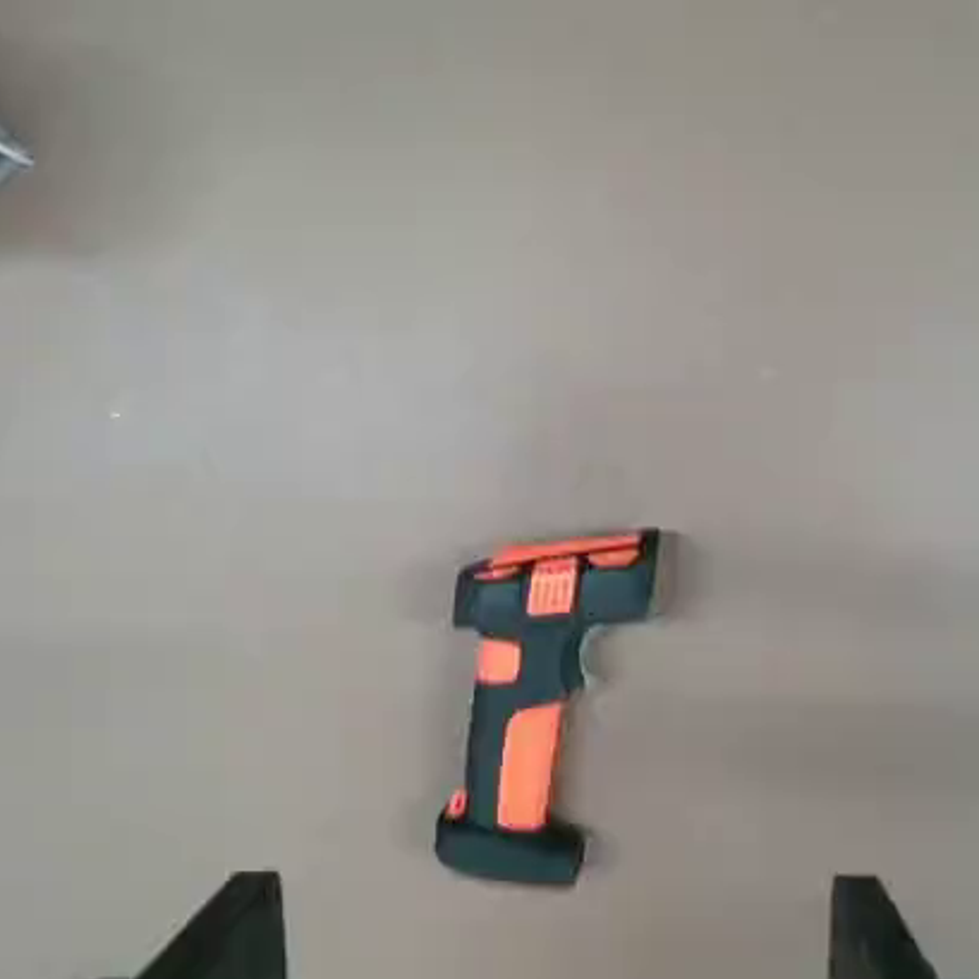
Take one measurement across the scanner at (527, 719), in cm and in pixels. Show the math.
True size ≈ 18.1 cm
Edges: (493, 879), (567, 540)
Size in pixels = sqrt((567 - 493)^2 + (879 - 540)^2) = 347 px
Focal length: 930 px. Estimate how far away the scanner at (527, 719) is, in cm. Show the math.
Distance = focal length * true size / size in pixels = 930 * 18.1 / 347 = 48.5 cm
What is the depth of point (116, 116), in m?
0.479
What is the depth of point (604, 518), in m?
0.499
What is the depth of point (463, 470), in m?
0.496
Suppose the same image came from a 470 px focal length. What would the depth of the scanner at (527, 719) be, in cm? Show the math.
Distance = focal length * true size / size in pixels = 470 * 18.1 / 347 = 24.5 cm
